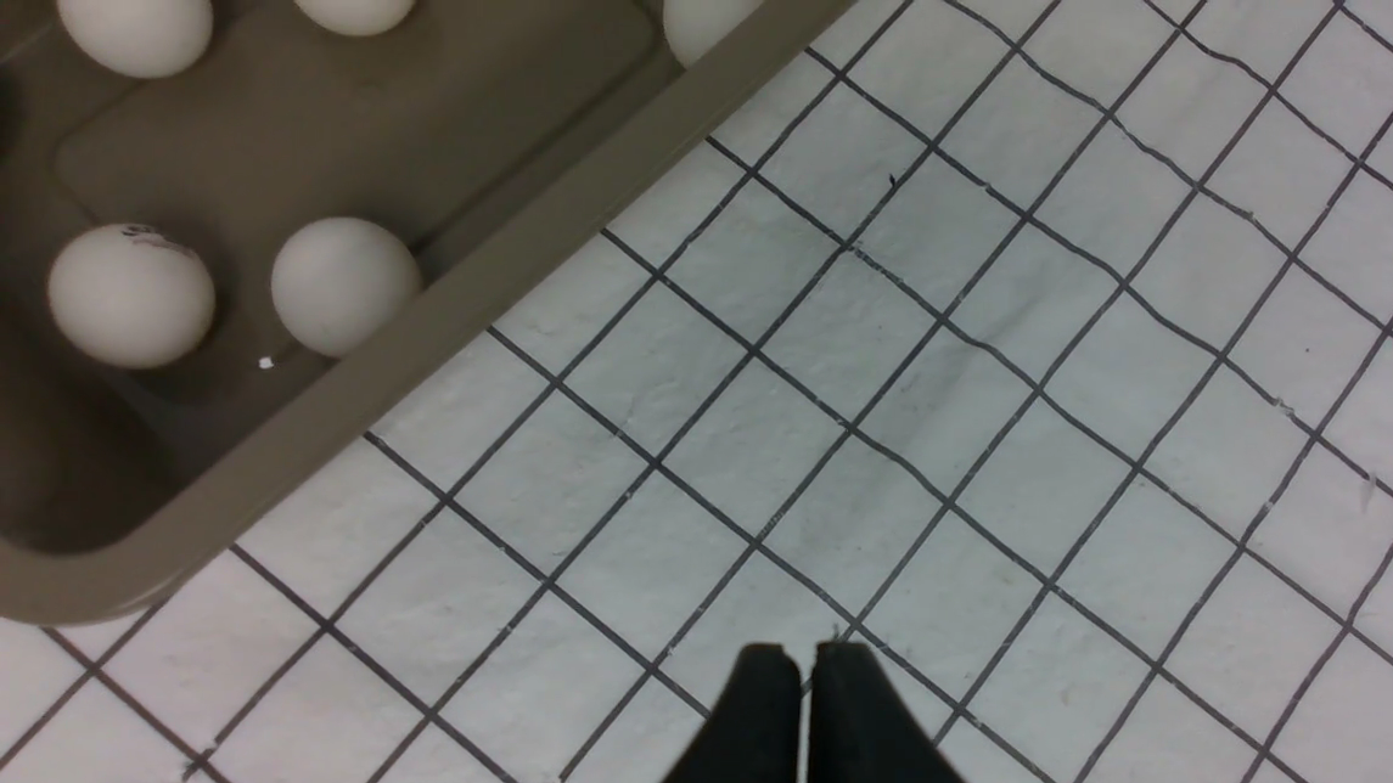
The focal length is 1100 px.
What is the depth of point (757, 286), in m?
0.350
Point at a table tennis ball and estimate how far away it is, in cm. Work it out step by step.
Pixel: (132, 293)
Endpoints: (94, 358), (165, 238)
Size in the image = sqrt((165 - 94)**2 + (358 - 238)**2) = 139 px
Actual size ~ 3.8 cm
Depth = focal length * actual size / size in the image = 1100 * 3.8 / 139 = 30.1 cm
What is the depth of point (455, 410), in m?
0.330
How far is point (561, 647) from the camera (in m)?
0.315
